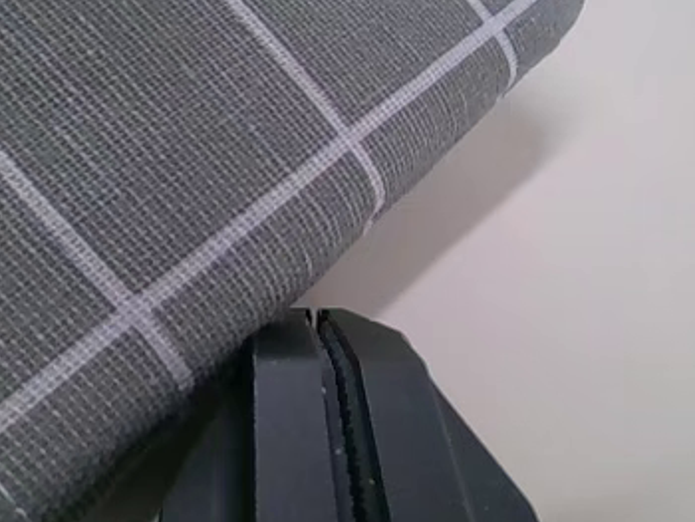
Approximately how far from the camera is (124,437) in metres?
0.07

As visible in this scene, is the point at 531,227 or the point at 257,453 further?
the point at 531,227

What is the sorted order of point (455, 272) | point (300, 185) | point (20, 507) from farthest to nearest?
point (455, 272) → point (300, 185) → point (20, 507)

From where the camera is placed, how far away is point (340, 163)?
0.303 feet

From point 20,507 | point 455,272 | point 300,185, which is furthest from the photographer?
point 455,272

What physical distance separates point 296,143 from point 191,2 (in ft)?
0.07

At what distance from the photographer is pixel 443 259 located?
0.12 meters

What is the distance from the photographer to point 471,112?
0.360 ft

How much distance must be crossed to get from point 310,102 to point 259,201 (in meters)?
0.02

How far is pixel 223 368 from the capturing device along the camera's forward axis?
0.259ft

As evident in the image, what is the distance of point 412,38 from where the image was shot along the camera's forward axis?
0.342 feet

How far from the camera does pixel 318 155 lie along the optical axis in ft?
0.30

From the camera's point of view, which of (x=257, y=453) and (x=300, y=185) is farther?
(x=300, y=185)

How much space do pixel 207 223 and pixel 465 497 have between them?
0.04 m

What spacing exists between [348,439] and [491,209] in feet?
0.24

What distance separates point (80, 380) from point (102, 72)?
0.114ft

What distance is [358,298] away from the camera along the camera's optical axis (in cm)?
11.4

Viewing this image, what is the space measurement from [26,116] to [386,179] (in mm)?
42

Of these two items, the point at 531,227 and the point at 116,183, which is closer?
the point at 116,183

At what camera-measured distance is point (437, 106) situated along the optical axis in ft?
0.34

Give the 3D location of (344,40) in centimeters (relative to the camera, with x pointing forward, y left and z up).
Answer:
(9.9, 0.1, 2.7)

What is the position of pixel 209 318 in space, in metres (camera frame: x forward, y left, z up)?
(0.078, 0.014, -0.006)

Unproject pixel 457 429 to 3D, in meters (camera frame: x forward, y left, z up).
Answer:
(0.071, -0.010, -0.015)
